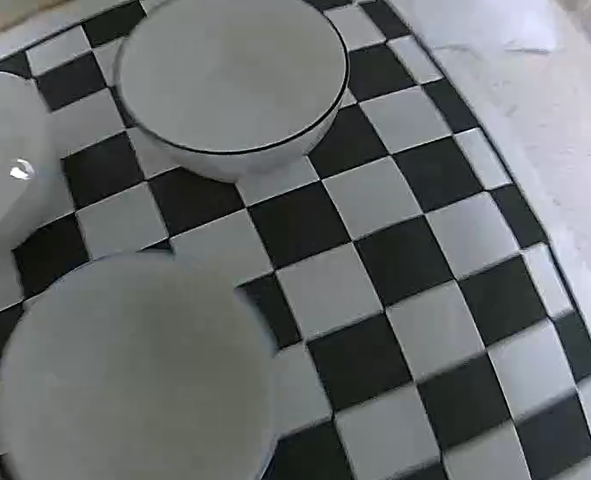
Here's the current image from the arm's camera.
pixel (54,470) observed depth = 6.3 in
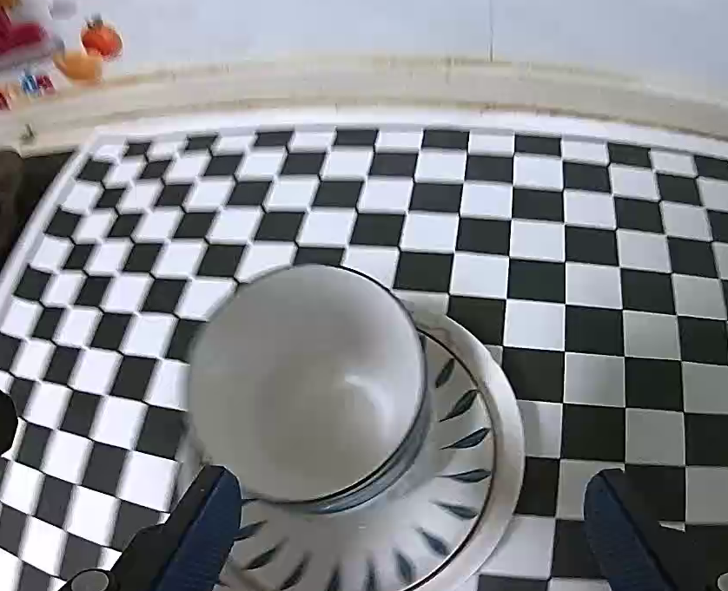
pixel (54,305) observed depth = 16.0 in
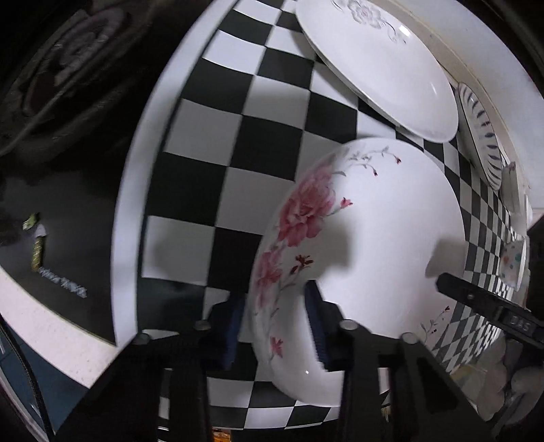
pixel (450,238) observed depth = 5.7 in
